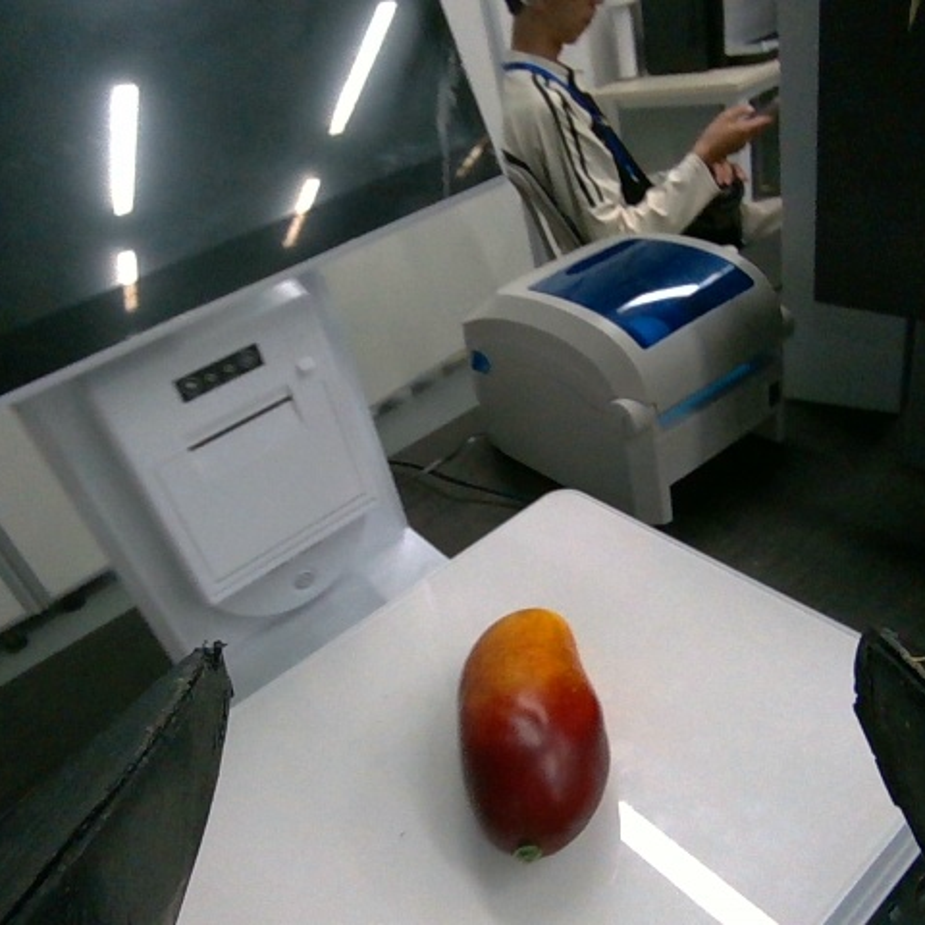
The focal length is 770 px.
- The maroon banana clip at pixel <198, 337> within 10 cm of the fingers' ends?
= No maroon banana clip in view.
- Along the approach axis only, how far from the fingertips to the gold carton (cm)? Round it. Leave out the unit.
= No gold carton in this image.
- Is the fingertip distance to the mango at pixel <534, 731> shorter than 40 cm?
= Yes.
